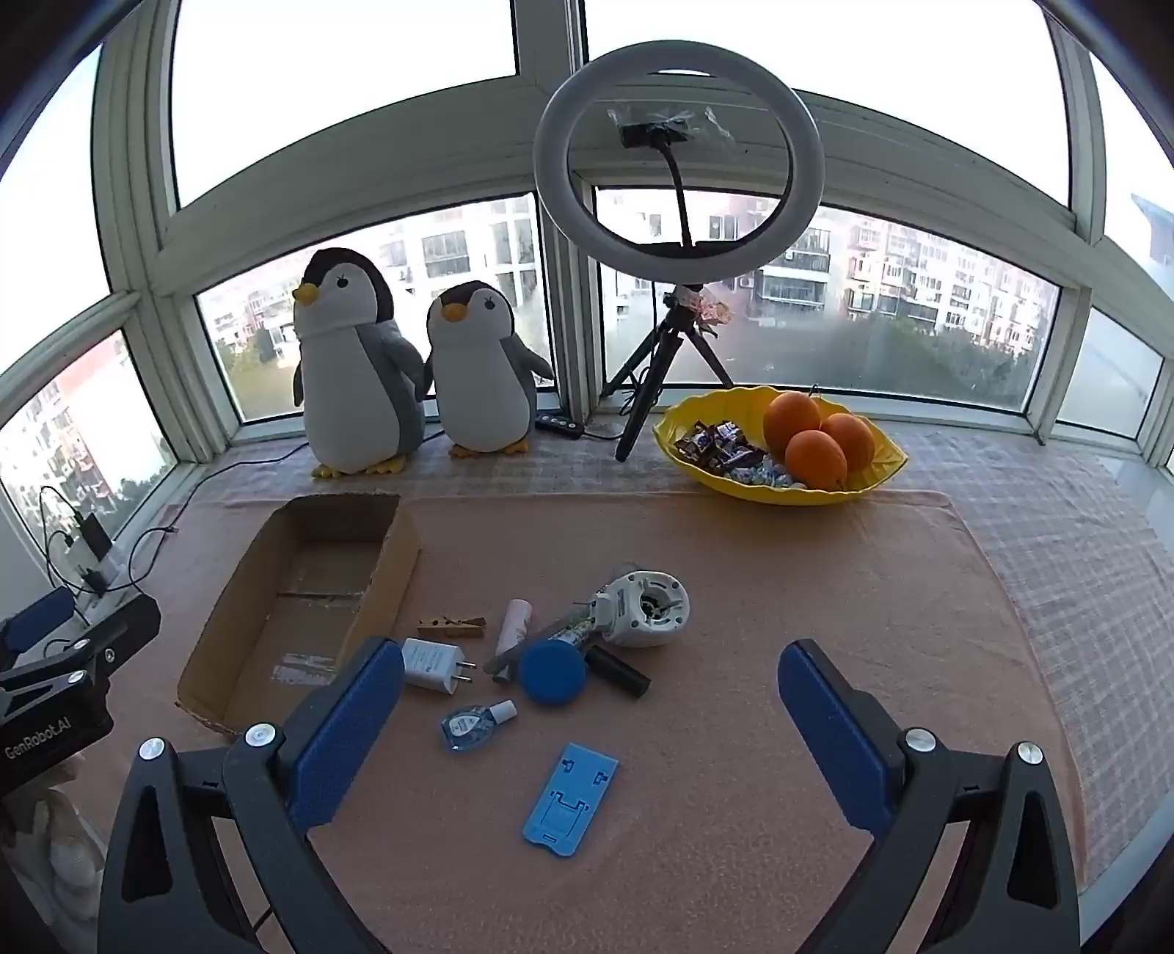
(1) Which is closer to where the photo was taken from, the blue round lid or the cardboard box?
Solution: the blue round lid
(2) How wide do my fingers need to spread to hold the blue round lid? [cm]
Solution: 5.1 centimetres
